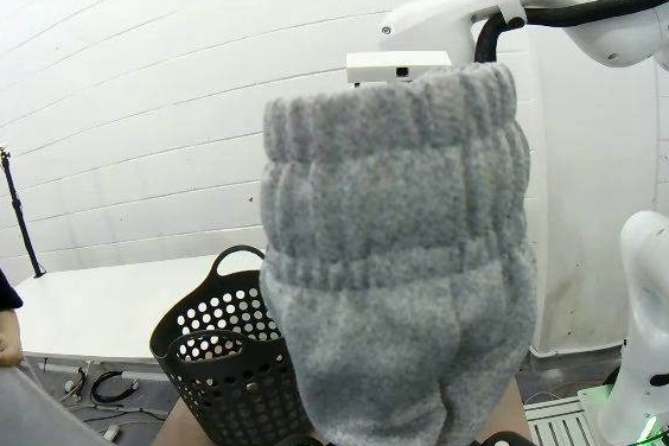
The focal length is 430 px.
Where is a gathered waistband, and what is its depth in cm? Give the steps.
Location: (401, 180)
Opposite edges: (375, 88), (411, 279)
Apparent span = √((411 - 375)² + (279 - 88)²) = 194 px
Real span ≈ 3.4 cm
Depth = focal length · real span / apparent span = 430 · 3.4 / 194 = 7.5 cm
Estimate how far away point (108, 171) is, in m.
1.787
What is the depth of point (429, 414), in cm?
8.2
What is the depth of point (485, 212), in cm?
7.2
